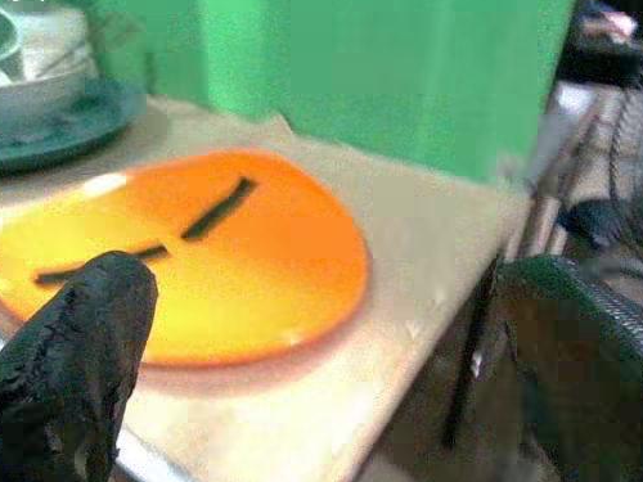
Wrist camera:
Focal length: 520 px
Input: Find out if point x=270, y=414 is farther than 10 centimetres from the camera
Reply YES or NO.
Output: YES.
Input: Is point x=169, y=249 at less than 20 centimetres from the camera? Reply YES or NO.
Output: NO.
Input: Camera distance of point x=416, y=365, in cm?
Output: 25.6 centimetres.
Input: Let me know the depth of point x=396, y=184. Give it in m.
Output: 0.422 metres.
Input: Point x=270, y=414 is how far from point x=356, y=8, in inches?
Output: 13.0 inches.
